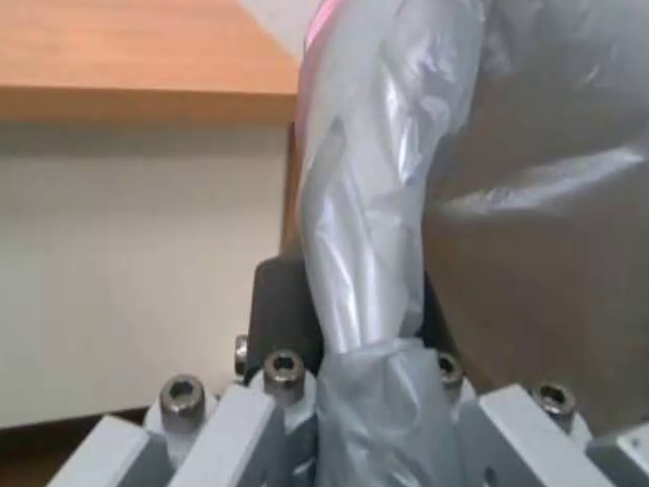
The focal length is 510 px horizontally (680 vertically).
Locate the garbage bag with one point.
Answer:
[373,452]

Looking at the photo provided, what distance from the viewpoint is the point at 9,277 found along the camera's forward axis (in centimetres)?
25.0

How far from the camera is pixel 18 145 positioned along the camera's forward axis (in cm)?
22.7

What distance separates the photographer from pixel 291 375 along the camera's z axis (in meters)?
0.10

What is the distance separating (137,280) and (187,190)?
1.96 inches

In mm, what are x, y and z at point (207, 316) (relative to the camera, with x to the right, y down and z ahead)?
(-73, 34, 303)

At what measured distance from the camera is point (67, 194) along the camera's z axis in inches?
9.66

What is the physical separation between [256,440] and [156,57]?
0.23 metres

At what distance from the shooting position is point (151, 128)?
0.25 m

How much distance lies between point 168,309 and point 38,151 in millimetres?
98

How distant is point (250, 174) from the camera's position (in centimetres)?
27.8

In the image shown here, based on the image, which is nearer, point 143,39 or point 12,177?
point 12,177

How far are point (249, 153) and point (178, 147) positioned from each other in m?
0.04

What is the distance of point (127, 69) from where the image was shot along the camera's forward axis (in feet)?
0.80

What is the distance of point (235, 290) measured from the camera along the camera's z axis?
303 mm

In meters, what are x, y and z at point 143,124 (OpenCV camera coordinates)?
(-0.092, -0.045, 0.245)

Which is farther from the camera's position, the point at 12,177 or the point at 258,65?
the point at 258,65

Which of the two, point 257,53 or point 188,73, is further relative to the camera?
point 257,53
